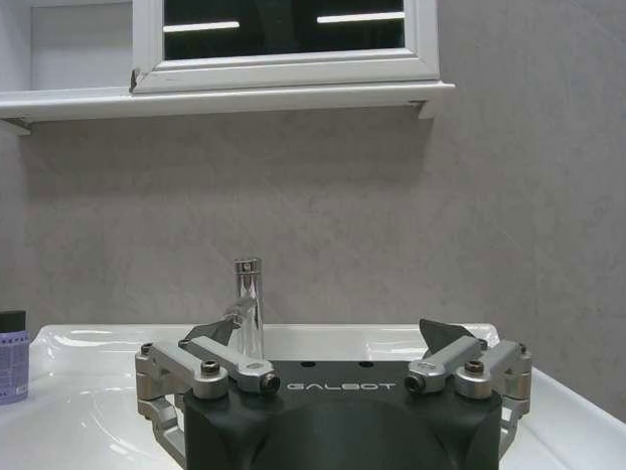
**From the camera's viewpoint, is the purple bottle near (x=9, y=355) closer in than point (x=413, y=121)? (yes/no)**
yes

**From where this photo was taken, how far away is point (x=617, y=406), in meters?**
0.664 m.

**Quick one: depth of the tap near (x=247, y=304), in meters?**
Looks like 0.582 m.

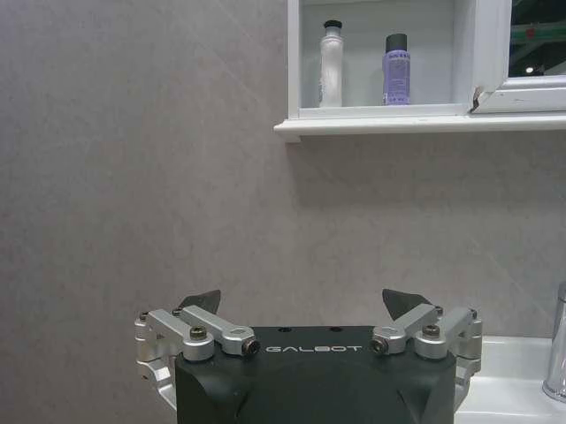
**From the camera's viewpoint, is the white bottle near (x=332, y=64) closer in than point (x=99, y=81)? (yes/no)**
yes

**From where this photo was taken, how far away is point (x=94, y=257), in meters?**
0.730 m.

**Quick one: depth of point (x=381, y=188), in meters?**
Looks like 0.642 m.

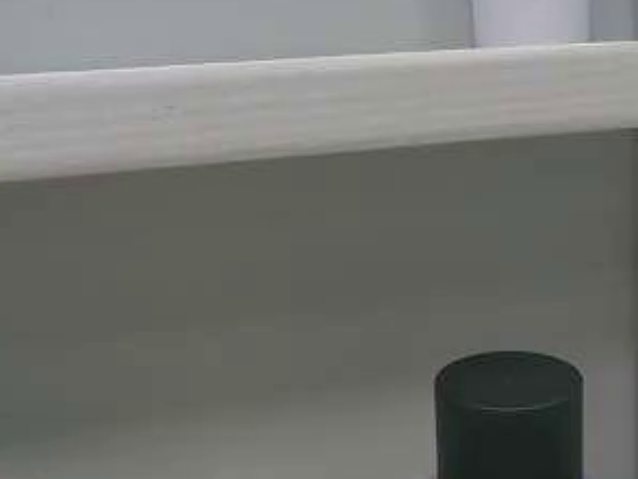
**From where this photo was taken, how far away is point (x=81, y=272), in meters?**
0.251 m.

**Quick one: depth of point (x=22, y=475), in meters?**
Looks like 0.256 m.

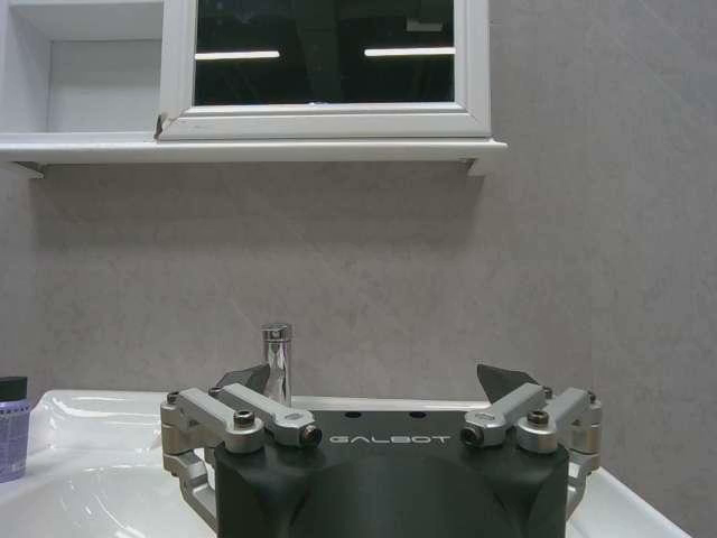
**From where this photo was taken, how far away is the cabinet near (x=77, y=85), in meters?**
0.767 m.

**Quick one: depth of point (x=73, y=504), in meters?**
Looks like 0.530 m.

